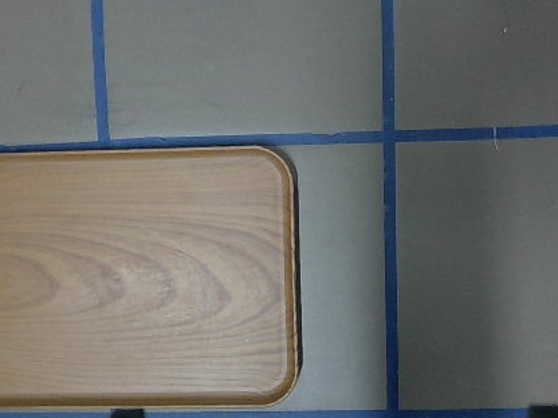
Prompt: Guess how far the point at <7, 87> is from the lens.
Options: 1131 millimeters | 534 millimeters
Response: 534 millimeters

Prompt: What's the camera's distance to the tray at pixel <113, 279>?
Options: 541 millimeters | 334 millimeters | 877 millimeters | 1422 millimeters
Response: 541 millimeters

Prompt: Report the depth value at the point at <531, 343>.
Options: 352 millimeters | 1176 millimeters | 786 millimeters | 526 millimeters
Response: 526 millimeters

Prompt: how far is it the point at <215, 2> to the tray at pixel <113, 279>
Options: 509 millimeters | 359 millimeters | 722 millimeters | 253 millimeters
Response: 253 millimeters

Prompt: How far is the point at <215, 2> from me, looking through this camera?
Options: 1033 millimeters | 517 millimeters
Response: 517 millimeters

